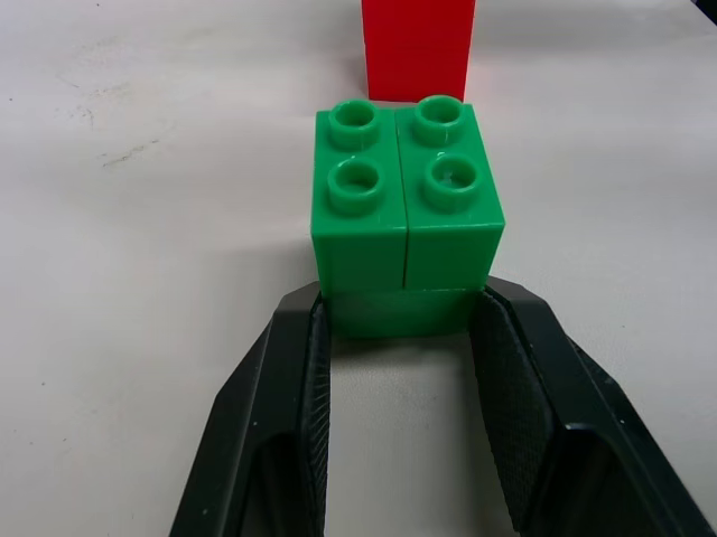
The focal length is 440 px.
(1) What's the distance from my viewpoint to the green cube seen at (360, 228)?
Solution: Looks like 76 millimeters.
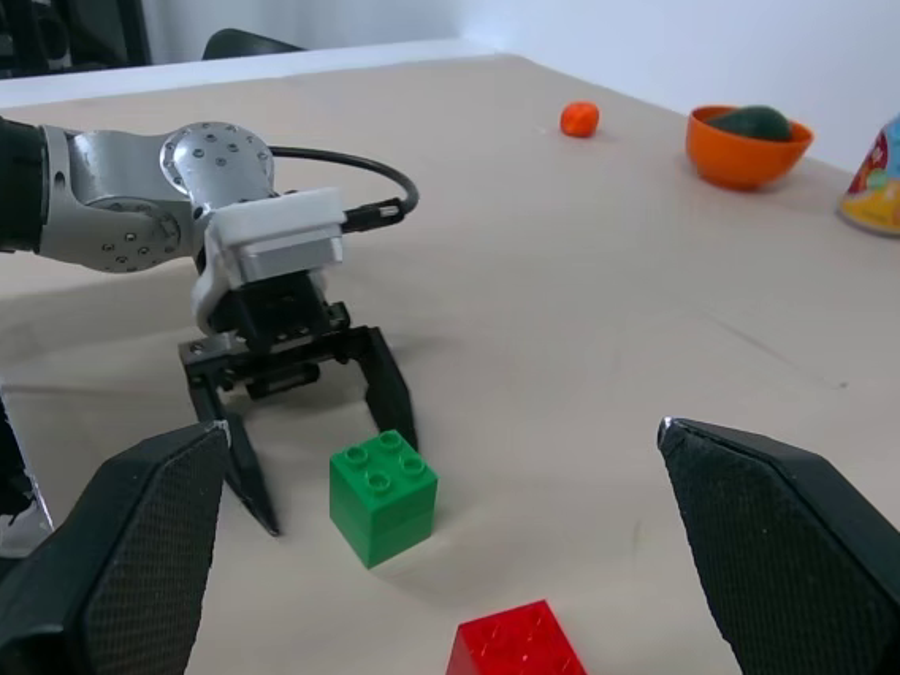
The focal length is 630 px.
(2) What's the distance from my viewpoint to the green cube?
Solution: Looks like 226 millimeters.
